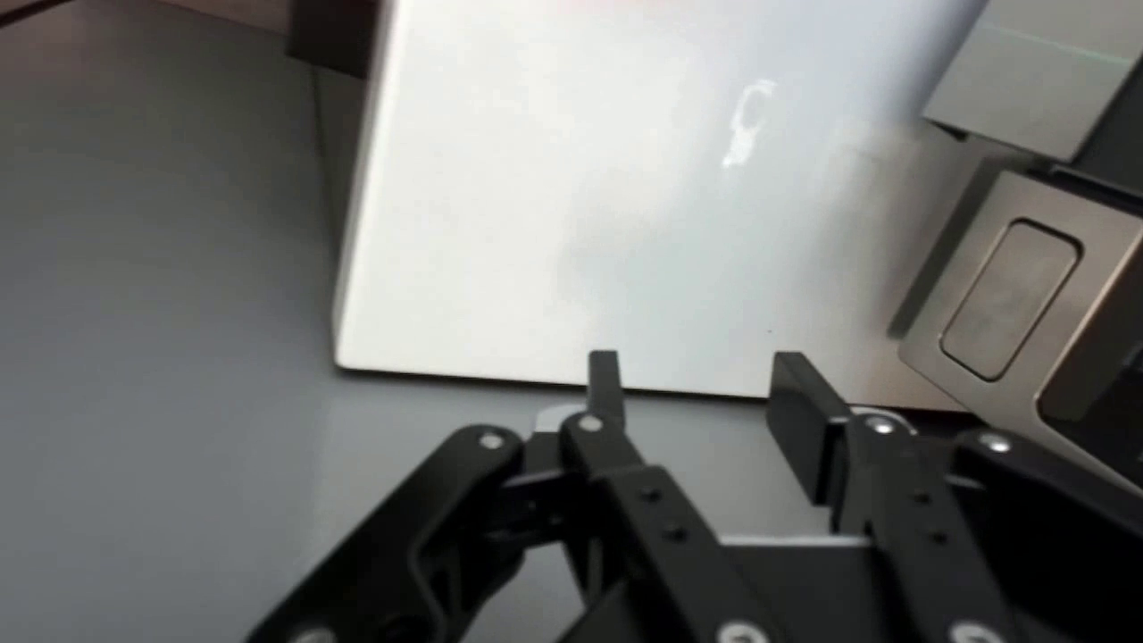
the rectangular button how wide
I need it in cm.
3 cm

What is the depth value of the rectangular button (cm)?
28 cm

Tell me the actual length of the rectangular button. I need it in cm.
6 cm

